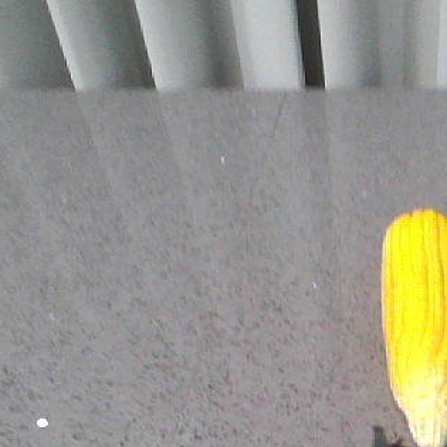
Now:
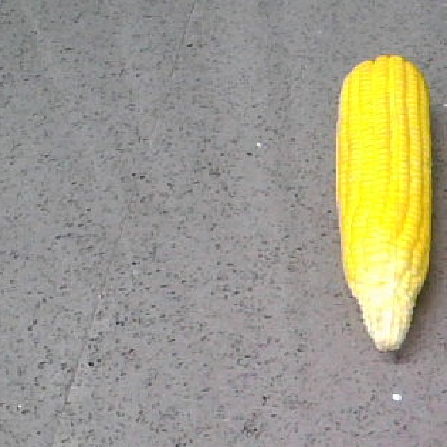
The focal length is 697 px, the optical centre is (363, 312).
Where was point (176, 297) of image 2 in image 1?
[246, 414]
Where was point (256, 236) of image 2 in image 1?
[313, 360]
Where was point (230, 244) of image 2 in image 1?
[291, 368]
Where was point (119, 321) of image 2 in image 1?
[198, 435]
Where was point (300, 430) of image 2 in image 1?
out of view
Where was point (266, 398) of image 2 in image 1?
out of view
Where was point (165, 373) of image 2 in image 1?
out of view
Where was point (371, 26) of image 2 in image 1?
[407, 186]
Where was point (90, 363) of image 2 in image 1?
out of view
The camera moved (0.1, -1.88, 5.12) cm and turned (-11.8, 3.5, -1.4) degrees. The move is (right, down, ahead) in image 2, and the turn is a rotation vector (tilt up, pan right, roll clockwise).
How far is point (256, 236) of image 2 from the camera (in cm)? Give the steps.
Match in image 1: (313, 360)
Lens distortion: small
Corrected for the turn = (313, 360) rotated by (11.8, -3.5, 1.4) degrees = (270, 214)
Shift in y = 214 - 236 = -22 px
Pixels from centre = 214 - 312 = -98 px
Depth = (focal length * move down - pixels from centre * move ahead) / shift = (697 * (-1.88) - (-98) * 5.12) / (-22) = (-1310.36 - (-501.76)) / (-22) = -808.6 / (-22) = 36.8 cm
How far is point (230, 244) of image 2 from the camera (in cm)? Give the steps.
Match in image 1: (291, 368)
Lens distortion: small
Corrected for the turn = (291, 368) rotated by (11.8, -3.5, 1.4) degrees = (247, 221)
Shift in y = 221 - 244 = -23 px
Pixels from centre = 221 - 312 = -91 px
Depth = (focal length * move down - pixels from centre * move ahead) / shift = (697 * (-1.88) - (-91) * 5.12) / (-23) = (-1310.36 - (-465.92)) / (-23) = -844.44 / (-23) = 36.7 cm
